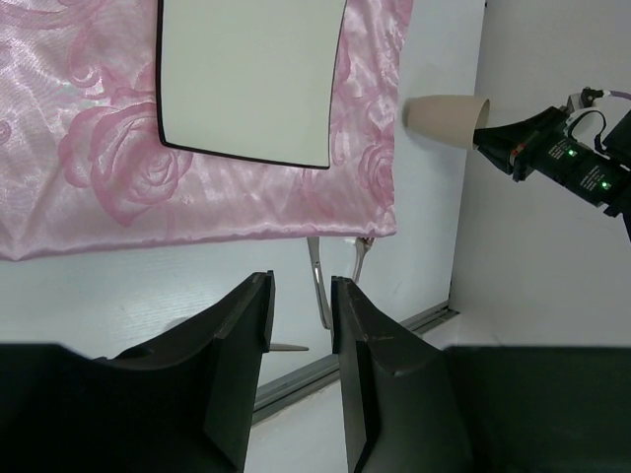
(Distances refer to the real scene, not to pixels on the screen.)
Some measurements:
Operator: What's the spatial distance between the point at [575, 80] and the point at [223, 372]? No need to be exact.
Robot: 891 mm.
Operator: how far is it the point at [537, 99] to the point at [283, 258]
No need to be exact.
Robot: 648 mm.
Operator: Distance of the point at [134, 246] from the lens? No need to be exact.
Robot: 331 mm.
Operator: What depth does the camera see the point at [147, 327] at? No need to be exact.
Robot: 365 mm.
